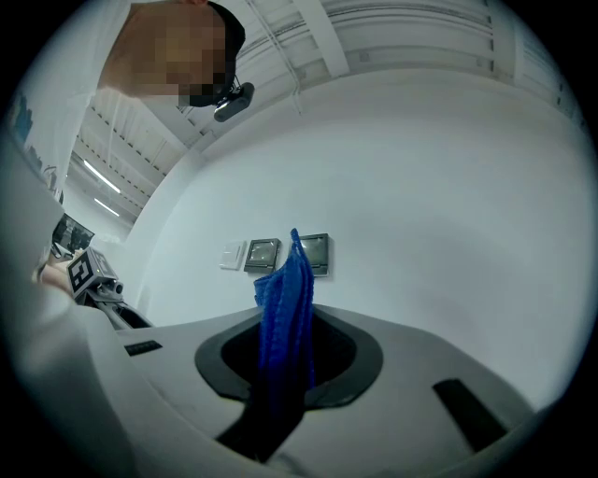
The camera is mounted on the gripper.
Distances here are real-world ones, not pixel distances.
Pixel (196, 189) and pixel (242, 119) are 90.9 cm apart.
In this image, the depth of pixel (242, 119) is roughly 114.9 cm.
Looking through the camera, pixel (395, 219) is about 23.1 cm away.
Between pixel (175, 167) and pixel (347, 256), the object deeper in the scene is pixel (175, 167).
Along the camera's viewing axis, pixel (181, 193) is 111.3 cm out.
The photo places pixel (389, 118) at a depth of 40.6 cm.
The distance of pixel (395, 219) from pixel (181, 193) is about 164.4 cm.
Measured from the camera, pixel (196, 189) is 90.2 cm away.
